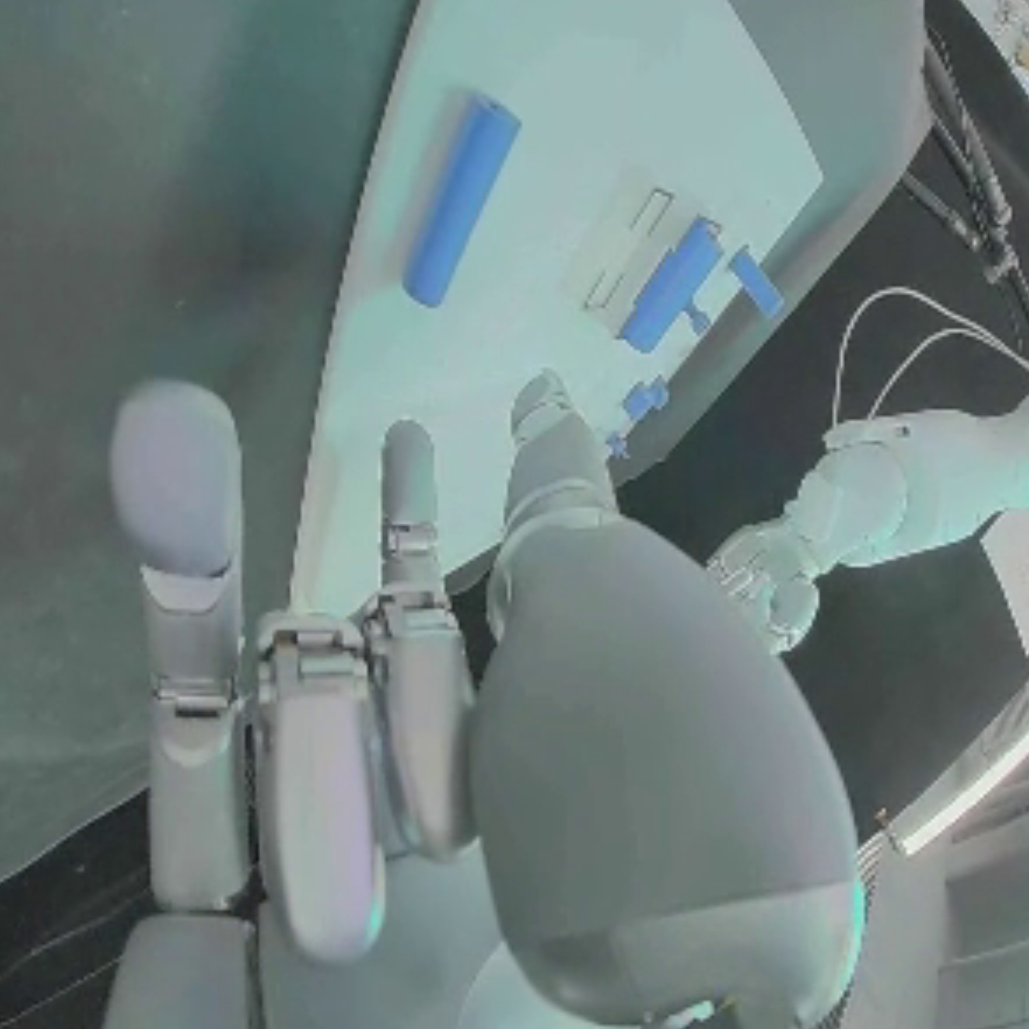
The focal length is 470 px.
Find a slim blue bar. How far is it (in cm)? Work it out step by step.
Position in the image: (460, 201)
Endpoints: (422, 301), (498, 101)
Span in the image = √((498 - 422)² + (301 - 101)²) = 214 px
Physical span ≈ 4.9 cm
Depth = focal length × physical span / span in the image = 470 × 4.9 / 214 = 10.8 cm
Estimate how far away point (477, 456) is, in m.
0.290
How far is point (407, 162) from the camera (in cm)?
10.6
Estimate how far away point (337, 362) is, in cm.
14.8
